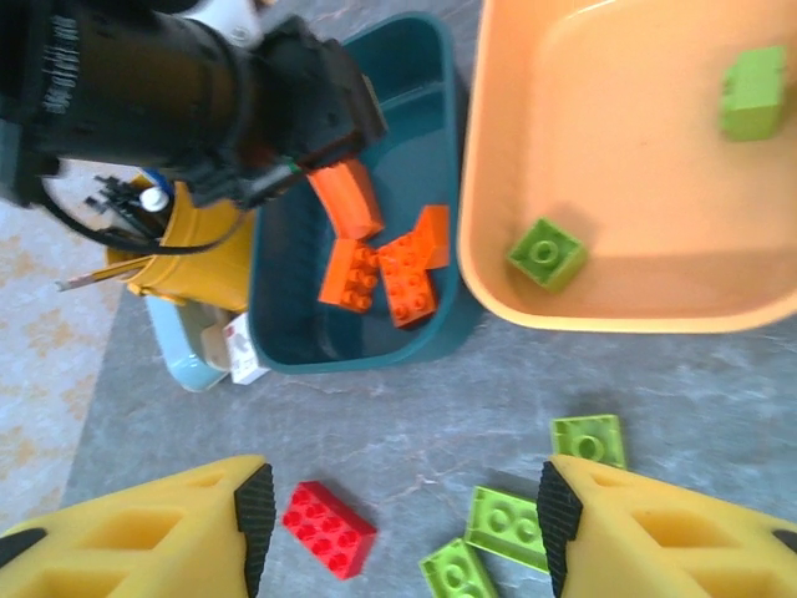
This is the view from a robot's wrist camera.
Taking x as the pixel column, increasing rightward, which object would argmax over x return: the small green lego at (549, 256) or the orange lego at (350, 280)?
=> The small green lego
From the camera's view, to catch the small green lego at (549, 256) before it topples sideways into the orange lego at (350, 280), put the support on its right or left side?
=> Left
